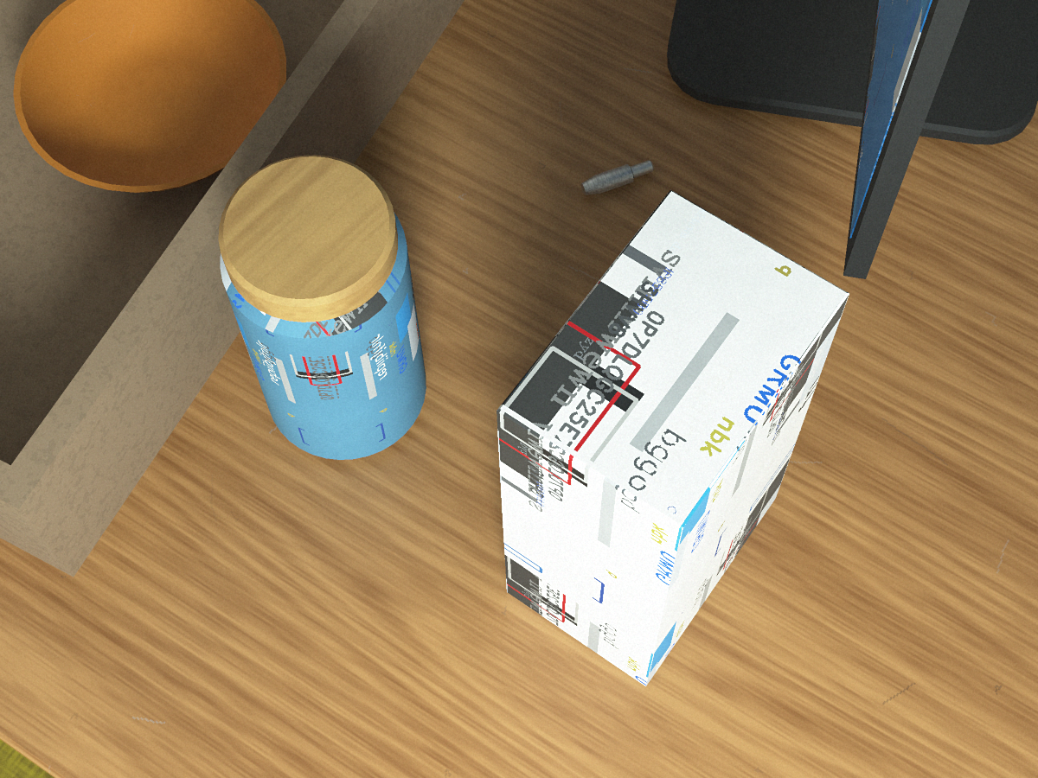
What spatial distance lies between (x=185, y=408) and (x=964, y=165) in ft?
1.19

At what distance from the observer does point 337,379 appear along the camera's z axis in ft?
1.94

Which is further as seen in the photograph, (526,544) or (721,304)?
(526,544)

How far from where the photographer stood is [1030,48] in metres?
0.74

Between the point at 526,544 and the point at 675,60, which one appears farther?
the point at 675,60

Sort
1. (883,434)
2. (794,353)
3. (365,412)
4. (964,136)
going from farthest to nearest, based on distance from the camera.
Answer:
(964,136) → (883,434) → (365,412) → (794,353)

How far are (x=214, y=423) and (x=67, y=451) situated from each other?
9.0 centimetres

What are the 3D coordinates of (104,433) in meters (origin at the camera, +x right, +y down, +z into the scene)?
(-0.159, 0.017, 0.613)

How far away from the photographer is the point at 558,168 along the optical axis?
28.56 inches

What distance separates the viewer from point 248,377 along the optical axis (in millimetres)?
682

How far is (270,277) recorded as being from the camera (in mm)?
548

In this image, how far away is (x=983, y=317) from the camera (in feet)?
2.27

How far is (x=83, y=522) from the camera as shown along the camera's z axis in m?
0.63

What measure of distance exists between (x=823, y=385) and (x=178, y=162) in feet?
0.99

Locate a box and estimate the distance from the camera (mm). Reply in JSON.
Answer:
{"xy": [658, 430], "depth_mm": 478}

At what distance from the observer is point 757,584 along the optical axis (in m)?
0.64

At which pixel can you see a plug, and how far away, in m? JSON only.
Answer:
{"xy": [615, 177], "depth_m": 0.714}

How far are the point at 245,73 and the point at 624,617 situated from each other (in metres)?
0.33

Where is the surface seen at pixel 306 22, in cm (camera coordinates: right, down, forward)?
(-10.0, -17.3, 75.9)
